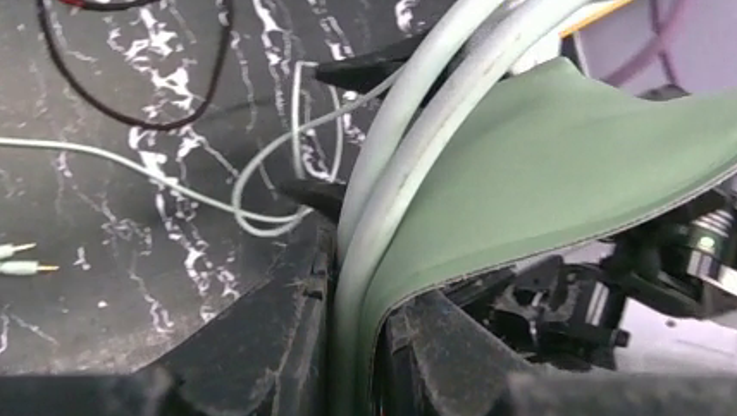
The camera is separated from point x=729, y=248 by 0.449 meters.
The image puts point x=157, y=146 at a depth of 0.557 meters.
Of the pair point x=408, y=353 and point x=421, y=95, the one farther out is point x=421, y=95.
Between point x=291, y=215 and point x=460, y=367, the lens is nearest to point x=460, y=367.
